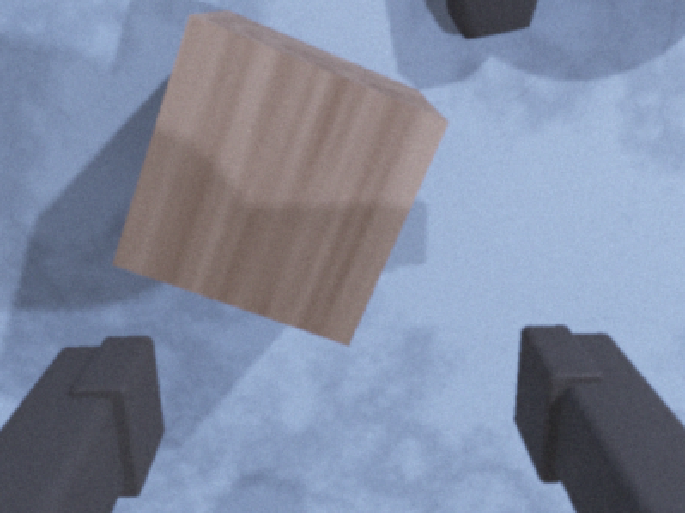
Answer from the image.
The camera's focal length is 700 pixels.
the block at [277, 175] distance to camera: 12.5 cm
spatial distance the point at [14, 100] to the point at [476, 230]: 11.5 cm
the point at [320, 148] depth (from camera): 12.3 cm
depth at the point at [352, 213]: 12.7 cm
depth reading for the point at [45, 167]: 17.1 cm
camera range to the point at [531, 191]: 17.5 cm
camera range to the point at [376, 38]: 16.2 cm
